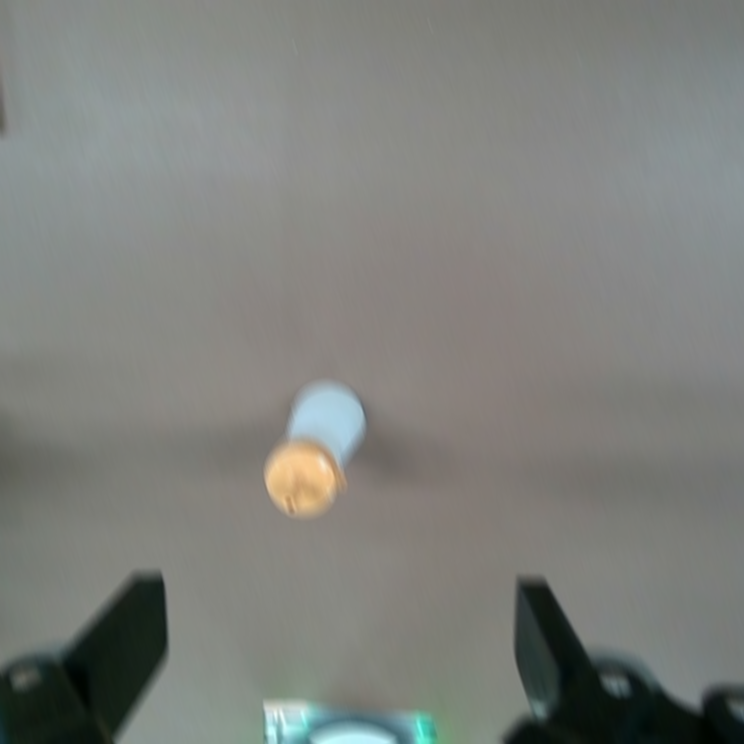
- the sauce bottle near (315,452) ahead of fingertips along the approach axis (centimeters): 28.0
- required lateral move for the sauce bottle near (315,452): left
